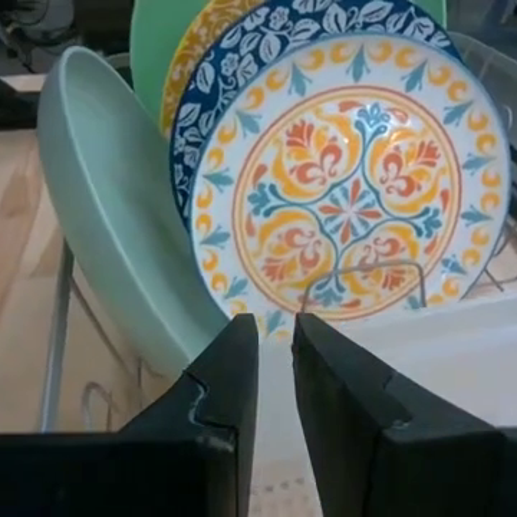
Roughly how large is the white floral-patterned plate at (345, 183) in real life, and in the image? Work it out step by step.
Physical size: about 19.2 cm
Opposite edges: (192, 210), (507, 145)
Size in the image = sqrt((507 - 192)^2 + (210 - 145)^2) = 322 px
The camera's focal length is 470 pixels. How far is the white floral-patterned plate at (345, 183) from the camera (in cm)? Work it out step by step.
Depth = focal length * physical size / size in the image = 470 * 19.2 / 322 = 28.0 cm
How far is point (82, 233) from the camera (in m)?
0.165
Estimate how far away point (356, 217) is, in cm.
29.2
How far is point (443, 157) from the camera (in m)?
0.287
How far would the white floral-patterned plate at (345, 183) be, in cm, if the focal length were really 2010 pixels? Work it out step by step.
Depth = focal length * physical size / size in the image = 2010 * 19.2 / 322 = 119.9 cm
